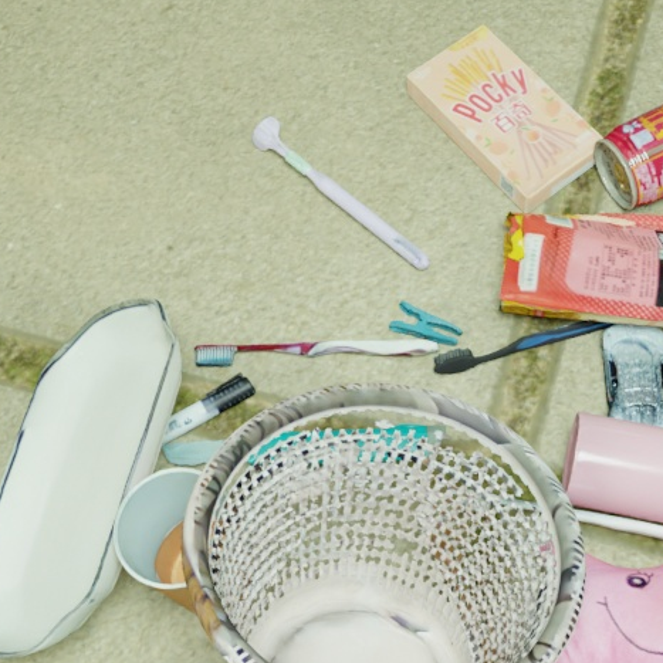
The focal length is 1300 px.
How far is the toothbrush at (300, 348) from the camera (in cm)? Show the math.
Edges: (194, 356), (438, 348)
True size across the line of sight ≈ 18.5 cm
Size in the image = √((438 − 194)² + (356 − 348)²) = 244 px
Distance from the camera = focal length × true size ÷ size in the image = 1300 × 18.5 ÷ 244 = 98.6 cm
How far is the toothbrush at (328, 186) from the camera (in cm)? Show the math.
Edges: (258, 123), (420, 270)
True size across the line of sight ≈ 17.5 cm
Size in the image = √((420 − 258)² + (270 − 123)²) = 219 px
Distance from the camera = focal length × true size ÷ size in the image = 1300 × 17.5 ÷ 219 = 103.9 cm
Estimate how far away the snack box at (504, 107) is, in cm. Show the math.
Edges: (440, 52), (570, 182)
True size across the line of sight ≈ 15.1 cm
Size in the image = √((570 − 440)² + (182 − 52)²) = 184 px
Distance from the camera = focal length × true size ÷ size in the image = 1300 × 15.1 ÷ 184 = 106.7 cm
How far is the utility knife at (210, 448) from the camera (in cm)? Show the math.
Edges: (163, 455), (443, 428)
True size across the line of sight ≈ 20.7 cm
Size in the image = √((443 − 163)² + (455 − 428)²) = 281 px
Distance from the camera = focal length × true size ÷ size in the image = 1300 × 20.7 ÷ 281 = 95.8 cm
